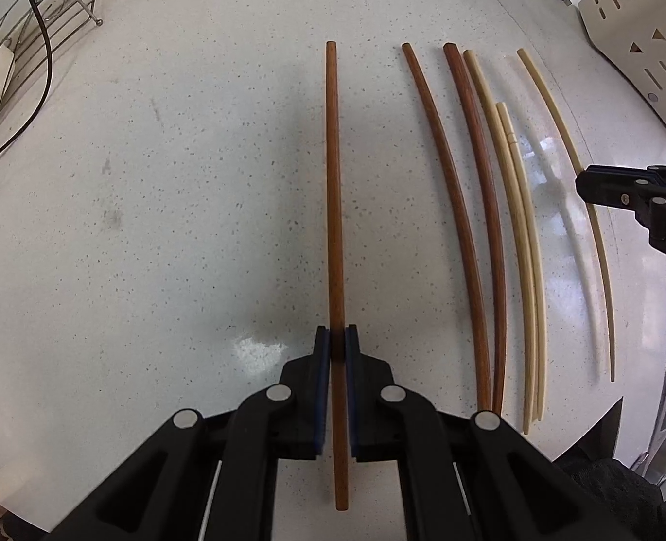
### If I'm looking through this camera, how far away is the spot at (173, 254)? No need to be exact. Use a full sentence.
The camera is separated from the spot at (173, 254) by 13 cm.

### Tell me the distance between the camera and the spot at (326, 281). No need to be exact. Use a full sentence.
The spot at (326, 281) has a depth from the camera of 14 cm.

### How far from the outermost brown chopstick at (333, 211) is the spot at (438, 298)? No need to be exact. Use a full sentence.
The distance from the spot at (438, 298) to the outermost brown chopstick at (333, 211) is 7 cm.

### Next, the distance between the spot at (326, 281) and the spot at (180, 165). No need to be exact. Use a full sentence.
The direct distance between the spot at (326, 281) and the spot at (180, 165) works out to 9 cm.

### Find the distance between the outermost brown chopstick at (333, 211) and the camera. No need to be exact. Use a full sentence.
The outermost brown chopstick at (333, 211) is at a depth of 13 cm.

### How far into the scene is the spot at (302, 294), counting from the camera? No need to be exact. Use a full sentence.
In this image, the depth of the spot at (302, 294) is roughly 14 cm.

